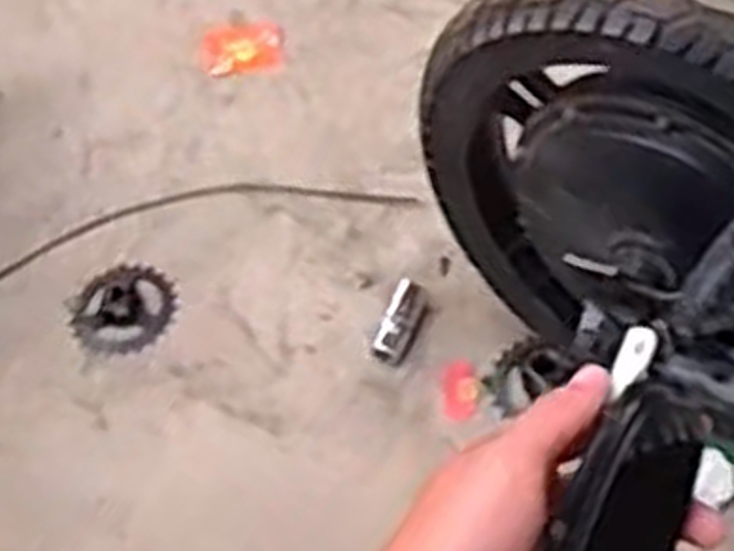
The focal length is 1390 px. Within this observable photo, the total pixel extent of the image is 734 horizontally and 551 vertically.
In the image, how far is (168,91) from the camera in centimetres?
131.1

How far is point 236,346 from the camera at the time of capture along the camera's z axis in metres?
1.148

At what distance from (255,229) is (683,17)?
21.25 inches

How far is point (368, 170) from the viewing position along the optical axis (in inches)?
48.57

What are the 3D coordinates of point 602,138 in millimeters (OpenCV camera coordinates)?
(148, -86, 854)

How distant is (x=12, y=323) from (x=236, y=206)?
210 millimetres

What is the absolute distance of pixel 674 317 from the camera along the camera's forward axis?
2.633 ft

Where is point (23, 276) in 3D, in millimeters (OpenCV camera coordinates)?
(-288, -1, 1208)

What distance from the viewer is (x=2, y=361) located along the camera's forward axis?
1.165m

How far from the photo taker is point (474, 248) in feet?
3.361

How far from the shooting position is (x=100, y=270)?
1.201 m

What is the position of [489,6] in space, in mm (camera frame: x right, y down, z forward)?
(76, -166, 846)

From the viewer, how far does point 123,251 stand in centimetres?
120.9

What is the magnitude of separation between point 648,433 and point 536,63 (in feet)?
1.327

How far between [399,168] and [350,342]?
181 mm

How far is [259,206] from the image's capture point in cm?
122.6
